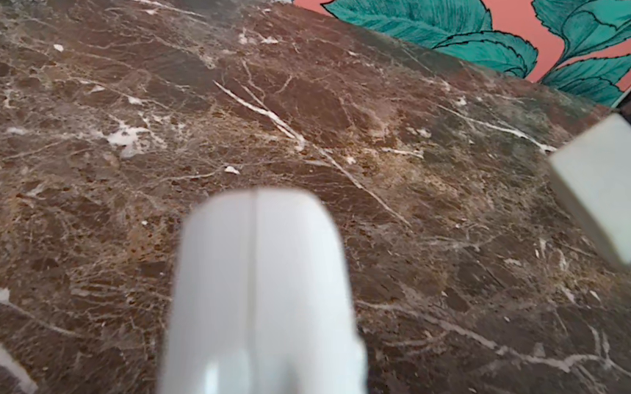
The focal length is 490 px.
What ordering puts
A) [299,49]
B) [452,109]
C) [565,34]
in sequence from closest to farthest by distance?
[299,49], [452,109], [565,34]

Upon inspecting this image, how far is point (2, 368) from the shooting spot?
0.599 feet

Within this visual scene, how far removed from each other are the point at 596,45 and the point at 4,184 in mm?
761

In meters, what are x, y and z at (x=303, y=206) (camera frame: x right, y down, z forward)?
(-0.002, 0.001, 0.090)

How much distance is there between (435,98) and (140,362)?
39.2 cm

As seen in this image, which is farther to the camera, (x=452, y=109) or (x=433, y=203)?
(x=452, y=109)

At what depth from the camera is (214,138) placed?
0.318m

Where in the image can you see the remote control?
[259, 323]

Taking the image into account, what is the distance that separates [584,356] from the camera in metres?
0.336

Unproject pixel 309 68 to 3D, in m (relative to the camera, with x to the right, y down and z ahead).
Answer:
(-0.006, -0.108, 0.434)

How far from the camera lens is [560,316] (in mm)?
354

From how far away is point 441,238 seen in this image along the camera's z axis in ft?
1.162

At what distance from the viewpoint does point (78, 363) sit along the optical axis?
19.5 cm

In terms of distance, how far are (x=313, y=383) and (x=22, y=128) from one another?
9.93 inches

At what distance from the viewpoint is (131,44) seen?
0.345 meters

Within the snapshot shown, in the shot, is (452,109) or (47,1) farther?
(452,109)

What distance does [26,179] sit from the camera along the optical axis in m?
0.238

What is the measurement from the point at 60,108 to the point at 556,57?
2.204 ft
